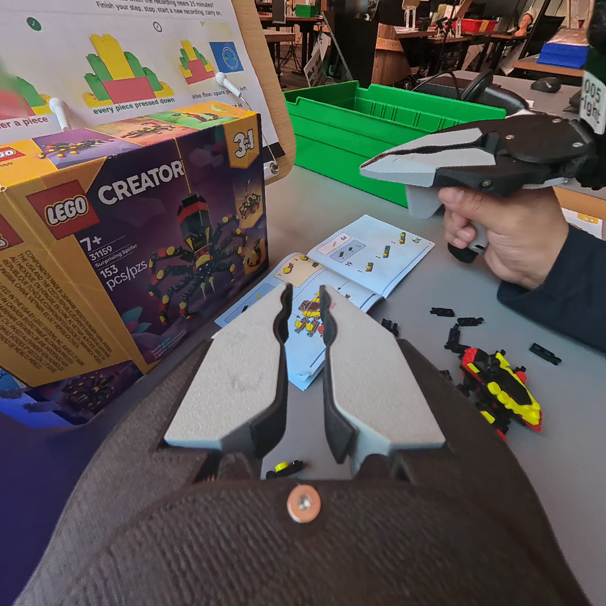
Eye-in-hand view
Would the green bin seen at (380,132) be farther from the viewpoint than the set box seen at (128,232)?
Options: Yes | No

Yes

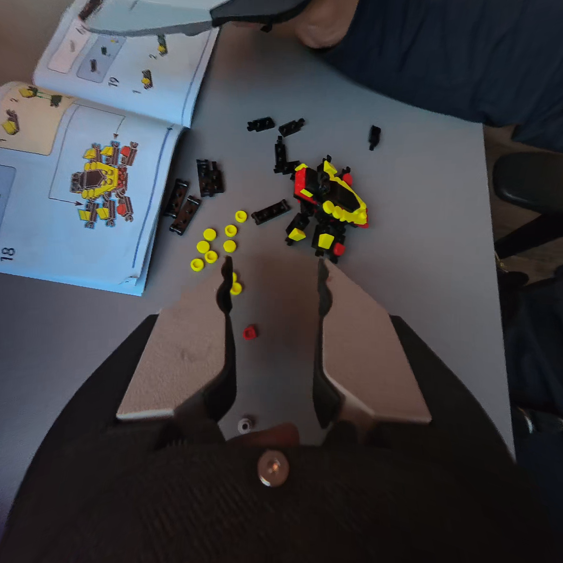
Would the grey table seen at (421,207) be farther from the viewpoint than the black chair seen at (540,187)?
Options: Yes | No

No

